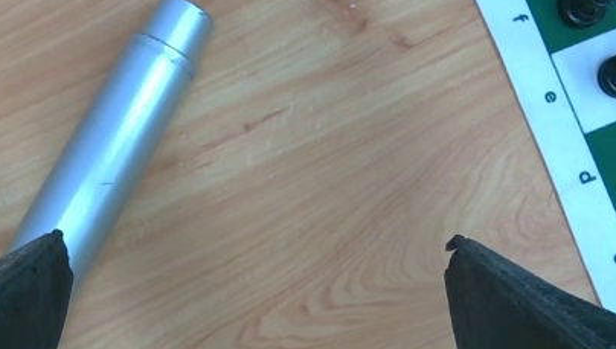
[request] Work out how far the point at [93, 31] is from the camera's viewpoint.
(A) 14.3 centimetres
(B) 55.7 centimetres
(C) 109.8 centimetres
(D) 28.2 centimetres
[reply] D
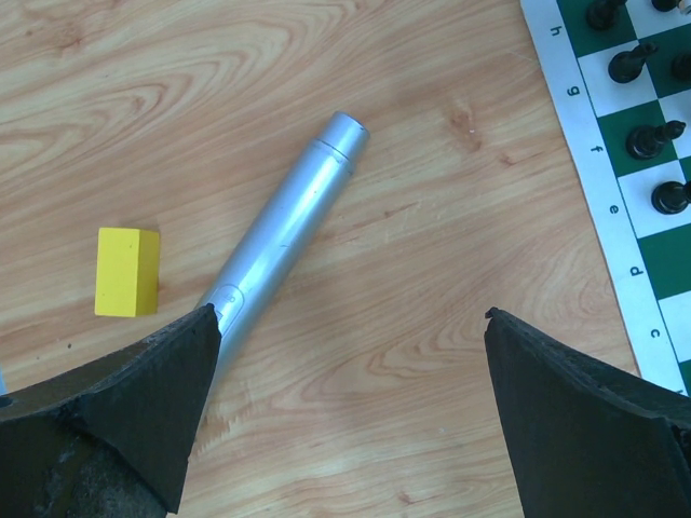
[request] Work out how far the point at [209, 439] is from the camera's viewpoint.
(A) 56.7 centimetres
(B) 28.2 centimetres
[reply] B
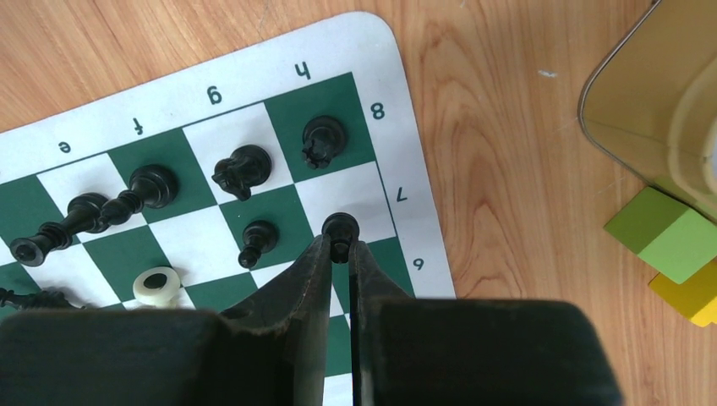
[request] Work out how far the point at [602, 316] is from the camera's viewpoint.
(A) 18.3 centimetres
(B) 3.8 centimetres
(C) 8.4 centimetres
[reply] A
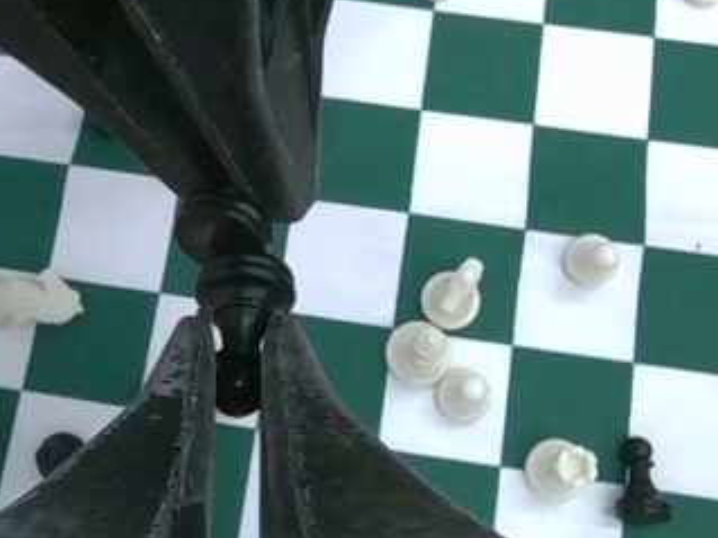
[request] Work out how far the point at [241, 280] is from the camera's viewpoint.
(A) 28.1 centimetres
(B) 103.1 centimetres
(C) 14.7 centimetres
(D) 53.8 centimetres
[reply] C
